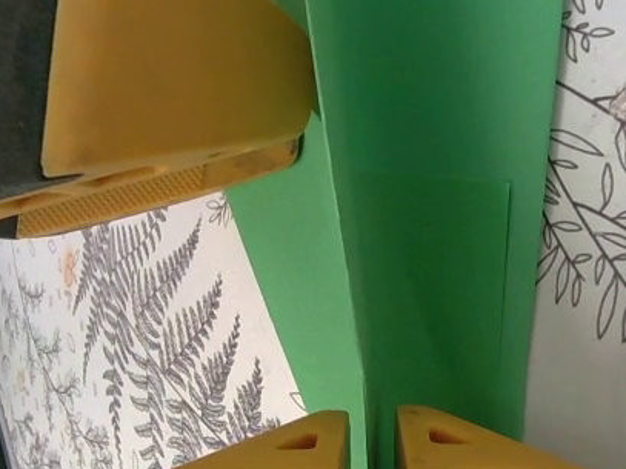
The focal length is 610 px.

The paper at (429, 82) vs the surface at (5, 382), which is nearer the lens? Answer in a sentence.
Measured from the camera, the closer of the paper at (429, 82) and the surface at (5, 382) is the paper at (429, 82).
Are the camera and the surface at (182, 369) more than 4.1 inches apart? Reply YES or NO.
YES
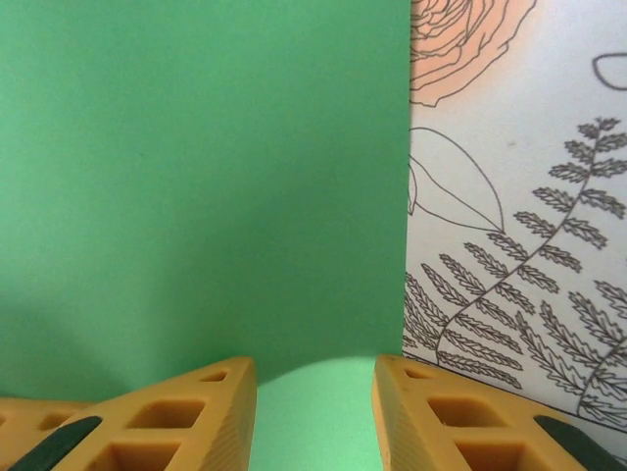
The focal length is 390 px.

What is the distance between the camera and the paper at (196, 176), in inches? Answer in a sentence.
The paper at (196, 176) appears at a camera distance of 3.3 inches.
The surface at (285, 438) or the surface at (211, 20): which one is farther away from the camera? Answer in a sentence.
Comparing the surface at (211, 20) and the surface at (285, 438), the more distant object is the surface at (285, 438).
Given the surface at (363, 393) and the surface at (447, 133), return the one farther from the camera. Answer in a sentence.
Depth comparison of the surface at (363, 393) and the surface at (447, 133): the farther is the surface at (363, 393).
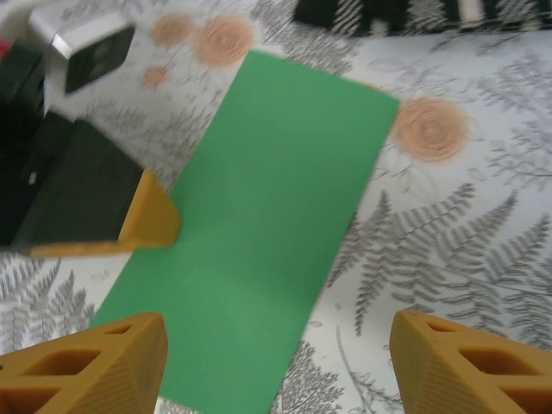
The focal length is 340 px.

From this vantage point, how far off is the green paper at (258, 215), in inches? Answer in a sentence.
Relative to the camera, the green paper at (258, 215) sits at a depth of 7.8 inches.
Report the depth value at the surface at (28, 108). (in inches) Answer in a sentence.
The surface at (28, 108) lies at roughly 5.0 inches from the camera.
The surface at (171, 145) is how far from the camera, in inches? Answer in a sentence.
Judging by eye, the surface at (171, 145) is 8.6 inches from the camera.
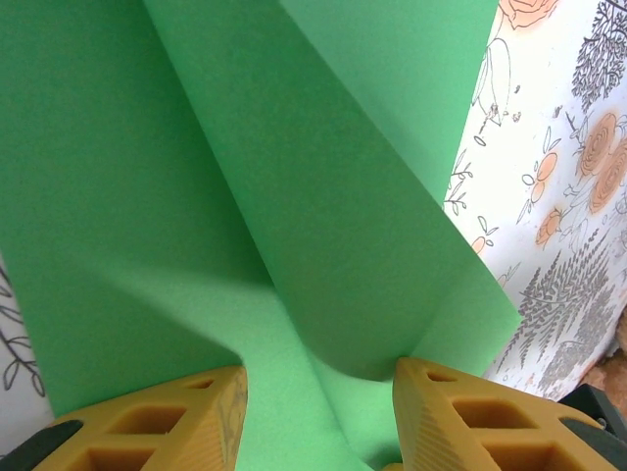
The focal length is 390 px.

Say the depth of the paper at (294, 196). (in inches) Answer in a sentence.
The paper at (294, 196) sits 2.7 inches from the camera.
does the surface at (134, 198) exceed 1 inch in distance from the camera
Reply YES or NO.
YES
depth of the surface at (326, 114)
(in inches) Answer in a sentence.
Looking through the camera, the surface at (326, 114) is about 2.5 inches away.
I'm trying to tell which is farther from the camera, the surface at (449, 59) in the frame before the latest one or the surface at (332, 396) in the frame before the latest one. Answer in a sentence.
Given the surface at (449, 59) in the frame before the latest one and the surface at (332, 396) in the frame before the latest one, the farther one from the lens is the surface at (449, 59) in the frame before the latest one.
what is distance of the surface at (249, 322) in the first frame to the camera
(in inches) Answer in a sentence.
The surface at (249, 322) in the first frame appears at a camera distance of 5.9 inches.
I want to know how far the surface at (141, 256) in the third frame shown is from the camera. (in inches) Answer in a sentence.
In camera coordinates, the surface at (141, 256) in the third frame shown has a depth of 8.0 inches.
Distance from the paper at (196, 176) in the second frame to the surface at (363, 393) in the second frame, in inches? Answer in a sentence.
The distance separating the surface at (363, 393) in the second frame and the paper at (196, 176) in the second frame is roughly 2.5 inches.
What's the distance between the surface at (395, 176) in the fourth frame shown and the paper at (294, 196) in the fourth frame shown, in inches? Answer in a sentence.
From the surface at (395, 176) in the fourth frame shown to the paper at (294, 196) in the fourth frame shown it is 0.8 inches.
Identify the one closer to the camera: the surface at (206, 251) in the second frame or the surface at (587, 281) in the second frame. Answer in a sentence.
In the comparison between the surface at (206, 251) in the second frame and the surface at (587, 281) in the second frame, the closer to the camera is the surface at (587, 281) in the second frame.
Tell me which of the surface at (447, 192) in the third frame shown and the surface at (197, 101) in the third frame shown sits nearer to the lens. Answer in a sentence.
Of the surface at (447, 192) in the third frame shown and the surface at (197, 101) in the third frame shown, the shallower in depth is the surface at (447, 192) in the third frame shown.
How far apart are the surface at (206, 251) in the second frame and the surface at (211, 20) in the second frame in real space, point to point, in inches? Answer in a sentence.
distance from the surface at (206, 251) in the second frame to the surface at (211, 20) in the second frame is roughly 1.9 inches
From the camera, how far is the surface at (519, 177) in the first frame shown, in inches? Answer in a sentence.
The surface at (519, 177) in the first frame shown has a depth from the camera of 3.4 inches.
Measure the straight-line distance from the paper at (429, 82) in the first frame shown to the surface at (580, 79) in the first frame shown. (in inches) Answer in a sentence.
The direct distance between the paper at (429, 82) in the first frame shown and the surface at (580, 79) in the first frame shown works out to 1.0 inches.
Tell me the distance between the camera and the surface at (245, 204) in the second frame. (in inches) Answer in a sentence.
Along the camera's viewing axis, the surface at (245, 204) in the second frame is 3.3 inches out.
